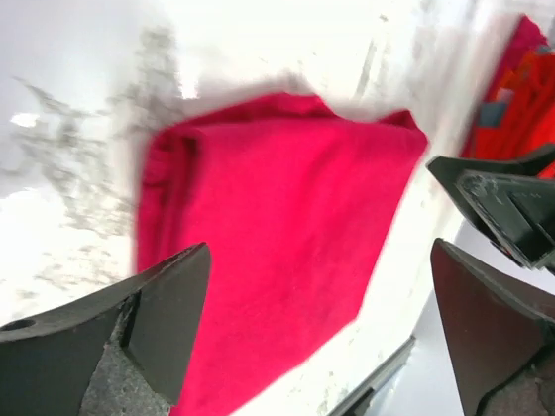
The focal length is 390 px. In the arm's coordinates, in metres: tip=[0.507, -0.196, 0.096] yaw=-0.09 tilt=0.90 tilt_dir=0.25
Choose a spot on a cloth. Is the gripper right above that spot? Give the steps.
Cloth: at (289, 188)
Where the gripper would land: (220, 192)
Error right in the image ≈ 0.045 m
Error up in the image ≈ -0.022 m
Image right, in the arm's axes = (cos(yaw), sin(yaw)) = (cos(-0.09), sin(-0.09)) = (0.996, -0.090)
Image up, in the arm's axes = (-sin(yaw), cos(yaw)) = (0.090, 0.996)
Move = error right × image right + error up × image up = 0.045 × (0.996, -0.090) + (-0.022) × (0.090, 0.996) = (0.043, -0.026) m
Goal = tip + move = (0.507, -0.196) + (0.043, -0.026) = (0.550, -0.222) m
Length of the move = √(0.043² + (-0.026)²) = 0.050 m
Lined up (within 0.02 m)? 0.050 ≥ 0.02, so no
